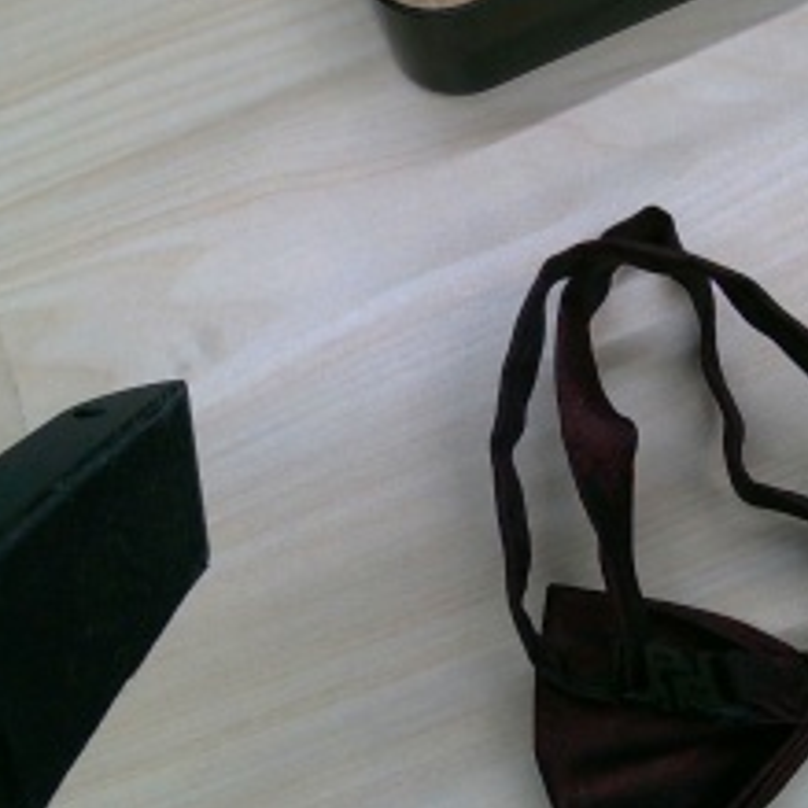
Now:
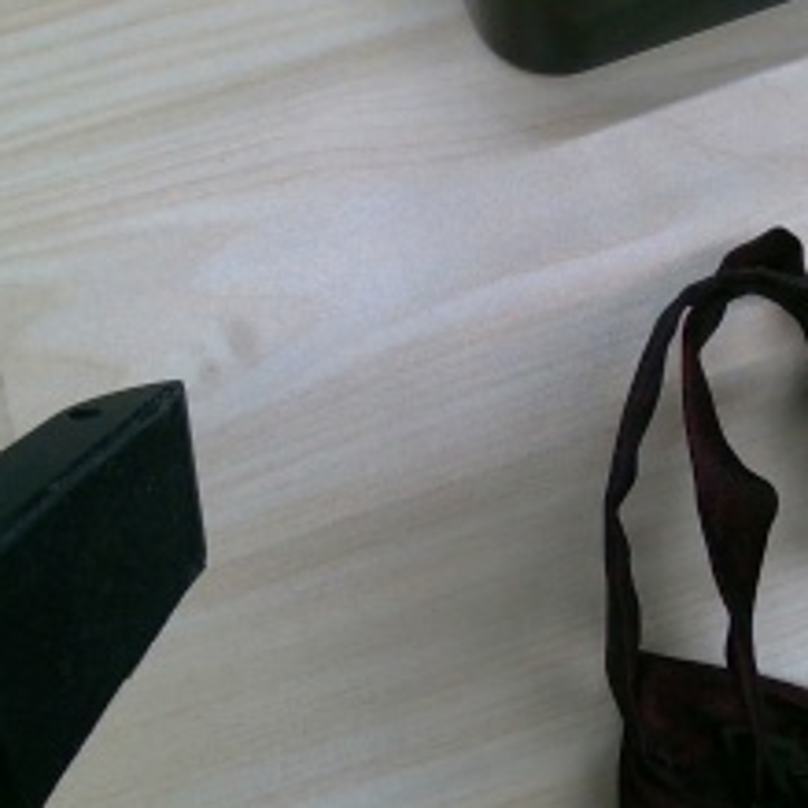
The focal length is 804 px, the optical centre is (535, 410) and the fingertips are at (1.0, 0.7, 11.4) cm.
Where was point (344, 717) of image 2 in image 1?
[305, 654]
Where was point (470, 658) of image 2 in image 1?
[410, 597]
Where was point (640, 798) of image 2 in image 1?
[545, 705]
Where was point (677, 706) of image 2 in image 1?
[581, 627]
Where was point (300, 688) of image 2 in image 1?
[267, 631]
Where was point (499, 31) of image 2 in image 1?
[412, 64]
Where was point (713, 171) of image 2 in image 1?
[606, 164]
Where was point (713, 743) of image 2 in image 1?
[607, 654]
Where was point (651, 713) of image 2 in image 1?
[559, 634]
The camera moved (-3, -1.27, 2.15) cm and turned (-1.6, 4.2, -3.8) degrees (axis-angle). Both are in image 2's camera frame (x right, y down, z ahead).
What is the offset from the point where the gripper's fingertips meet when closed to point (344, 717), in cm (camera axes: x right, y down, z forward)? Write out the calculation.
Same point in image 1: (305, 654)
Lens distortion: small
With the camera's turn undone = (305, 654) rotated by (1.6, -4.2, 3.8) degrees = (227, 617)
Shift in x = 227 - 344 = -117 px
Pixels from centre = 227 - 535 = -308 px
Depth = (focal length · move right - pixels from centre · move ahead) / shift = (804 · (-3) - (-308) · 2.15) / (-117) = (-2412 - (-662.2)) / (-117) = -1749.8 / (-117) = 15.0 cm
Right of the camera = (x - centre x) · depth / focal length = (344 - 535) · 15.0 / 804 = -3.6 cm
Down from the camera = (y - centre y) · depth / focal length = (717 - 410) · 15.0 / 804 = 5.7 cm
Offset = (right, down, depth) - fingertips = (-3.6, 5.7, 15.0) - (1.0, 0.7, 11.4) = (-4.6, 5.0, 3.6) cm
Would closing now pinch that exact spot? no
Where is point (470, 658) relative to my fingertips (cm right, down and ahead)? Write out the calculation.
Same point in image 1: (410, 597)
Lens distortion: small
With the camera's turn undone = (410, 597) rotated by (1.6, -4.2, 3.8) degrees = (338, 565)
Shift in x = 338 - 470 = -132 px
Pixels from centre = 338 - 535 = -197 px
Depth = (focal length · move right - pixels from centre · move ahead) / shift = (804 · (-3) - (-197) · 2.15) / (-132) = (-2412 - (-423.55)) / (-132) = -1988.45 / (-132) = 15.1 cm
Right of the camera = (x - centre x) · depth / focal length = (470 - 535) · 15.1 / 804 = -1.2 cm
Down from the camera = (y - centre y) · depth / focal length = (658 - 410) · 15.1 / 804 = 4.7 cm
Offset = (right, down, depth) - fingertips = (-1.2, 4.7, 15.1) - (1.0, 0.7, 11.4) = (-2.2, 4.0, 3.7) cm
Would closing now pinch that exact spot? no
